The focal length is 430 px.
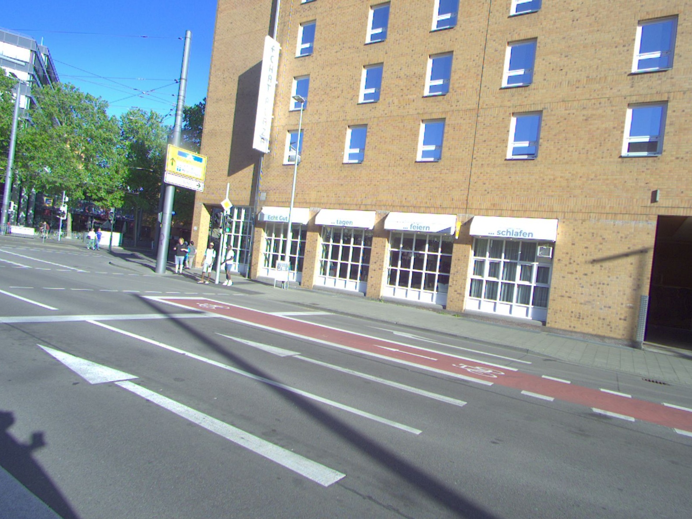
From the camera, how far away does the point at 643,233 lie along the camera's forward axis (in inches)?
543

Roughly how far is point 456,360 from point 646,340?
11.2 meters

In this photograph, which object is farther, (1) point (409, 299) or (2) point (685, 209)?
(1) point (409, 299)

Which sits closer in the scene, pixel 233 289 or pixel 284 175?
pixel 233 289

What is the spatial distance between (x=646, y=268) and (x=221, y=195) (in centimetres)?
2135

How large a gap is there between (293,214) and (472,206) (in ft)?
29.9

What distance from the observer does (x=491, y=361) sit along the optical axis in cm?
917

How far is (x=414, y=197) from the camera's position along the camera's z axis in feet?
60.9

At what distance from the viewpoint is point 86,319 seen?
7.97 m

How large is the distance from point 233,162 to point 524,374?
21.2 meters

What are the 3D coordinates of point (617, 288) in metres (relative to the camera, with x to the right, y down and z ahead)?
(9.23, 0.93, 14.08)

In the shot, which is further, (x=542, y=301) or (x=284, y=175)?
(x=284, y=175)

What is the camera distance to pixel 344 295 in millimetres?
20179

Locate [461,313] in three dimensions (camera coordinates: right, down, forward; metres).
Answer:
(4.67, 2.11, 16.96)

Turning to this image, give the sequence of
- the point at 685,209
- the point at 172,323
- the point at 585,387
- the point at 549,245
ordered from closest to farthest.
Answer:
the point at 585,387 → the point at 172,323 → the point at 685,209 → the point at 549,245

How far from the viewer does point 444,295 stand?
17695 mm

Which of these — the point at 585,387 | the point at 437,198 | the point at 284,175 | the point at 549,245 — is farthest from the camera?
the point at 284,175

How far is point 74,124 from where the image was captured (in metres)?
56.4

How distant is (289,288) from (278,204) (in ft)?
15.2

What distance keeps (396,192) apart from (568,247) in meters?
7.43

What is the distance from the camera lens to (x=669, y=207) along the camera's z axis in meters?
13.5

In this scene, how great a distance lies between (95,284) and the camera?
1389cm

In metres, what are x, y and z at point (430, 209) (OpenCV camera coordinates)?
(3.63, -2.02, 18.08)
